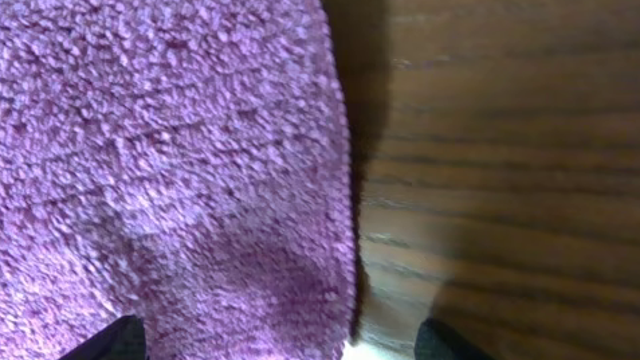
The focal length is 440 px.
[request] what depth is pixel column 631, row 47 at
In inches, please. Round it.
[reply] around 3 inches
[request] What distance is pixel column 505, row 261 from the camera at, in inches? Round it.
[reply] around 4 inches
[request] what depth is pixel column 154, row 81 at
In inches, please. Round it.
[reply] around 4 inches
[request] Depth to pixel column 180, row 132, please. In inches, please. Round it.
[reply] around 4 inches
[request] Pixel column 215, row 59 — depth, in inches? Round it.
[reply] around 4 inches
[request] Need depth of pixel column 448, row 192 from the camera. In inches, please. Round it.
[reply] around 4 inches
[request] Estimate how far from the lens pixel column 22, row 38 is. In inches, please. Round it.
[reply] around 4 inches
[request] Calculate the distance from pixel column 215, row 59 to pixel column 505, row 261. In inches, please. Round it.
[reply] around 3 inches
